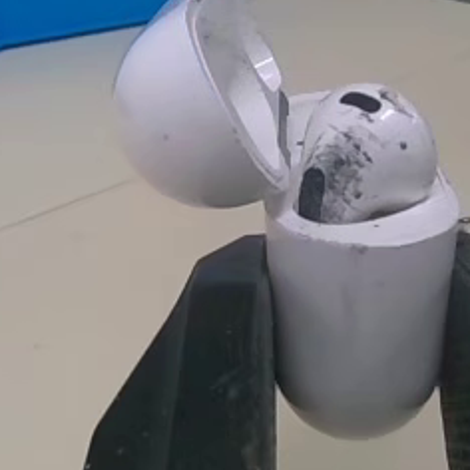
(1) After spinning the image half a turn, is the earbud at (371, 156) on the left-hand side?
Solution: Yes
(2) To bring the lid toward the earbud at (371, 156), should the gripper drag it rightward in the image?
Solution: Yes
